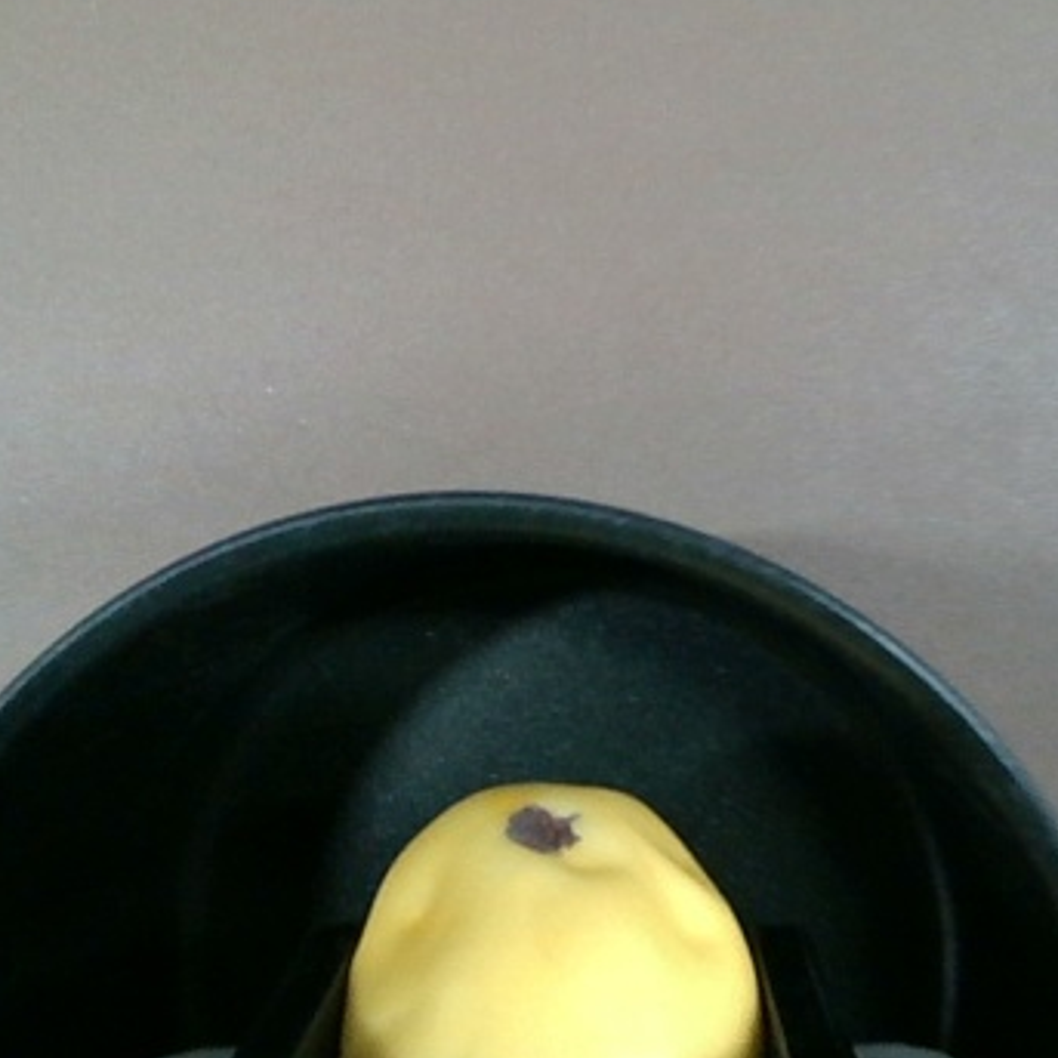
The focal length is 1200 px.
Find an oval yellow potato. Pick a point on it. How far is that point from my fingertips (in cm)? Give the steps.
Where the fingertips would meet: at (561, 982), depth ≈ 16.4 cm
Oval yellow potato: at (553, 1007), depth ≈ 11.5 cm
Forward = object depth - fingertip depth = 11.5 - 16.4 = -4.9 cm
Right of the fingertips ≈ 0.3 cm
Down from the fingertips ≈ -1.5 cm
Total distance = √(forward² + right² + down²) = √((-4.9)² + 0.3² + (-1.5)²) = 5.1 cm
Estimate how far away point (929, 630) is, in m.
0.228
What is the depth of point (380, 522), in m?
0.148
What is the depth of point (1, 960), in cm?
17.8
